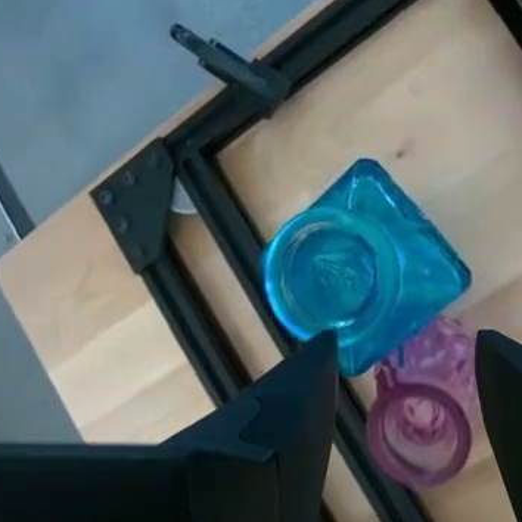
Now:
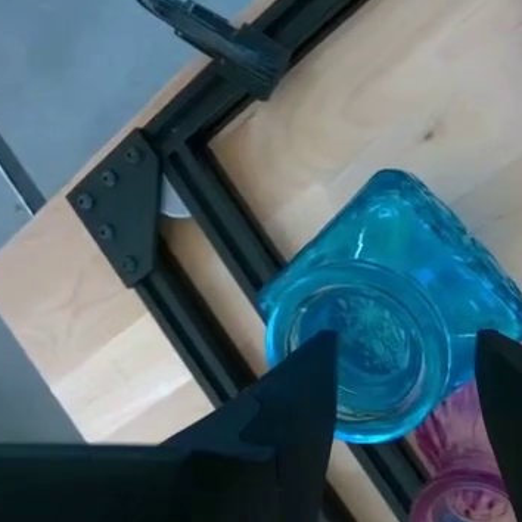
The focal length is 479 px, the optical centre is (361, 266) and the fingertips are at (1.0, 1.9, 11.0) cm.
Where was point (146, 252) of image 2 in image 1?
[155, 243]
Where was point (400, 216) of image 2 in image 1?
[370, 192]
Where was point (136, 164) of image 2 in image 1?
[155, 166]
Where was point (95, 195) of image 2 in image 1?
[115, 192]
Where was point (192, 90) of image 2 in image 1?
[209, 108]
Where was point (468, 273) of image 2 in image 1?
[423, 240]
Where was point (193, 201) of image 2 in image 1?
[201, 200]
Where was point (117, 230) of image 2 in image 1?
[131, 222]
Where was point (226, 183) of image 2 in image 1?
[229, 188]
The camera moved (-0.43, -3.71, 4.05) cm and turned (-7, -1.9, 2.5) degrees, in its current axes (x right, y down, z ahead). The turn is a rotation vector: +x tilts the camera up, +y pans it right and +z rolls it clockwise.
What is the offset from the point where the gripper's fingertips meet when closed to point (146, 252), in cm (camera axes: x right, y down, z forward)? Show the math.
Same point in image 1: (155, 243)
Lens distortion: small
Without the rotation = (155, 243) rotated by (7, 1.9, -2.5) degrees = (169, 193)
Shift in y = 193 - 252 = -59 px
Pixels from centre = 193 - 266 = -73 px
Depth = (focal length * move down - pixels from centre * move ahead) / shift = (479 * (-3.71) - (-73) * 4.05) / (-59) = (-1777.09 - (-295.65)) / (-59) = -1481.44 / (-59) = 25.1 cm
Right of the camera = (x - centre x) * depth / focal length = (146 - 361) * 25.1 / 479 = -11.3 cm
Down from the camera = (y - centre y) * depth / focal length = (252 - 266) * 25.1 / 479 = -0.7 cm
From the fingertips = (right, down, depth) - fingertips = (-11.3, -0.7, 25.1) - (1.0, 1.9, 11.0) = (-12.3, -2.6, 14.1) cm
Between the fingers? no
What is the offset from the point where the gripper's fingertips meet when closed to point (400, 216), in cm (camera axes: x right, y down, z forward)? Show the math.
Same point in image 1: (370, 192)
Lens distortion: small
Without the rotation = (370, 192) rotated by (7, 1.9, -2.5) degrees = (382, 130)
Shift in y = 130 - 216 = -86 px
Pixels from centre = 130 - 266 = -136 px
Depth = (focal length * move down - pixels from centre * move ahead) / shift = (479 * (-3.71) - (-136) * 4.05) / (-86) = (-1777.09 - (-550.8)) / (-86) = -1226.29 / (-86) = 14.3 cm
Right of the camera = (x - centre x) * depth / focal length = (400 - 361) * 14.3 / 479 = 1.2 cm
Down from the camera = (y - centre y) * depth / focal length = (216 - 266) * 14.3 / 479 = -1.5 cm
From the fingertips = (right, down, depth) - fingertips = (1.2, -1.5, 14.3) - (1.0, 1.9, 11.0) = (0.2, -3.4, 3.3) cm
Between the fingers? no
